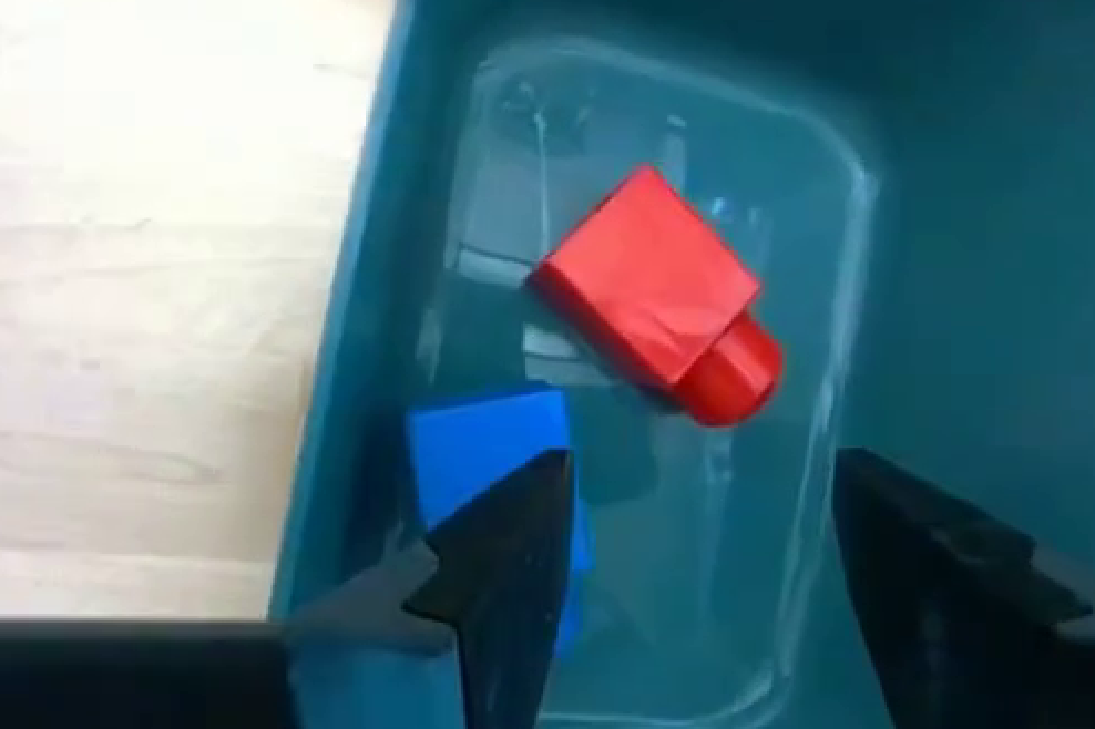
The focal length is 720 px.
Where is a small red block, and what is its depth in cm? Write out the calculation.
Pixel: (659, 300)
Opposite edges: (583, 220), (760, 406)
Size in the image = √((760 - 583)² + (406 - 220)²) = 257 px
True size ≈ 5.7 cm
Distance from the camera = focal length × true size / size in the image = 720 × 5.7 / 257 = 16.0 cm
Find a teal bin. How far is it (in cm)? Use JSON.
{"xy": [1031, 282], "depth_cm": 15.3}
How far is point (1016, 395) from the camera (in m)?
0.152
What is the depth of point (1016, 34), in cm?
14.8
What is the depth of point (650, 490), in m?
0.181
